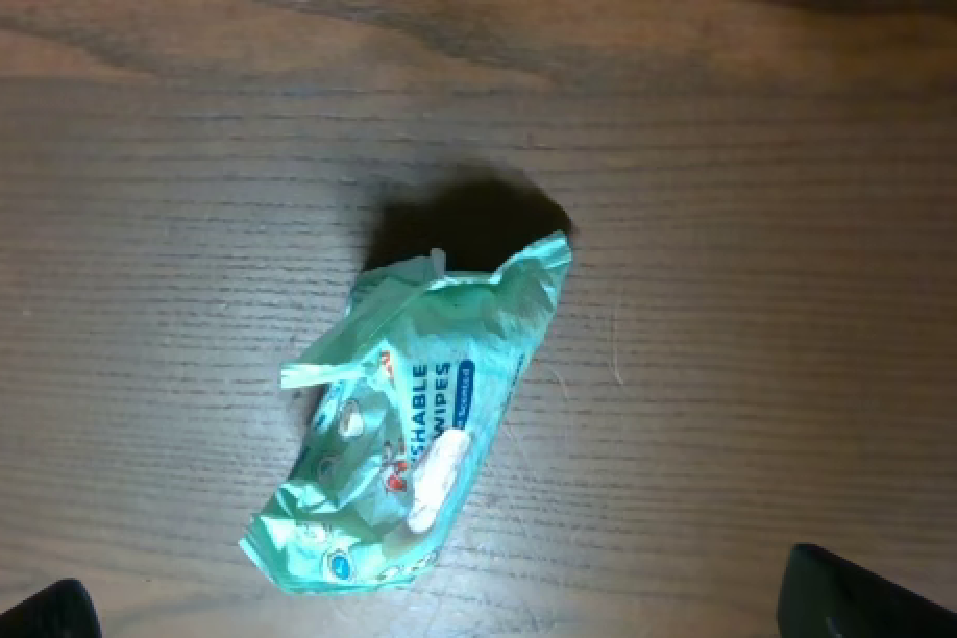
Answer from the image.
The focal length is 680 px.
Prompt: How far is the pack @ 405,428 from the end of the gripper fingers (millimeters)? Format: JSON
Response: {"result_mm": 69}

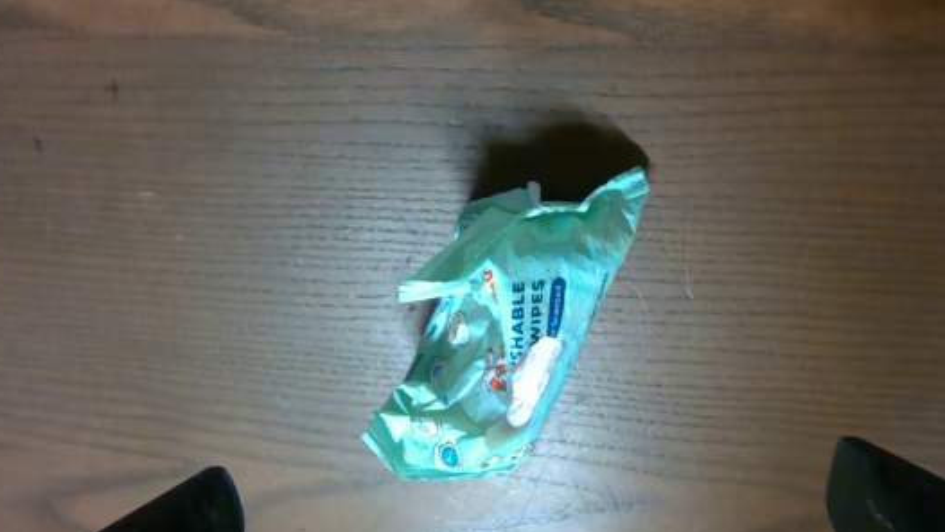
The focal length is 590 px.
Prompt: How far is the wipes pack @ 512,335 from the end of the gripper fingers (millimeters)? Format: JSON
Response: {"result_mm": 69}

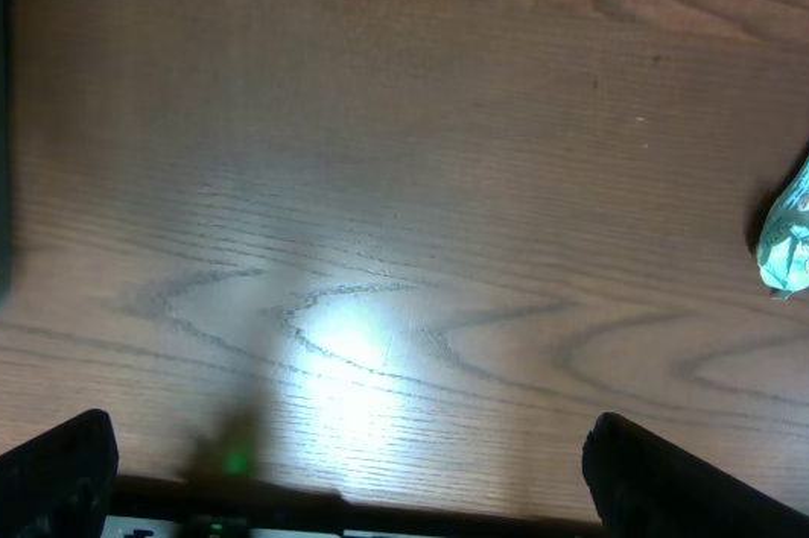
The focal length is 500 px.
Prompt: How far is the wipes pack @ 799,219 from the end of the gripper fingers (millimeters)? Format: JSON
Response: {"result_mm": 364}

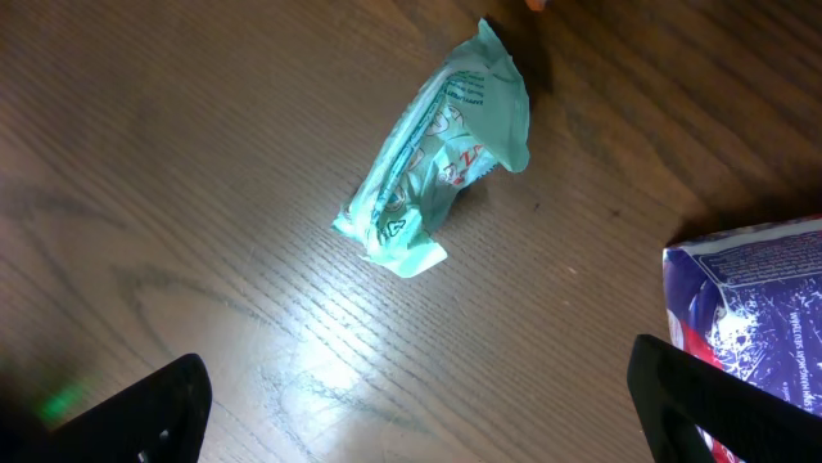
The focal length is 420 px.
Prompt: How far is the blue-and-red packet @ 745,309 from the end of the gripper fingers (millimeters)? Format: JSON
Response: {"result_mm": 141}

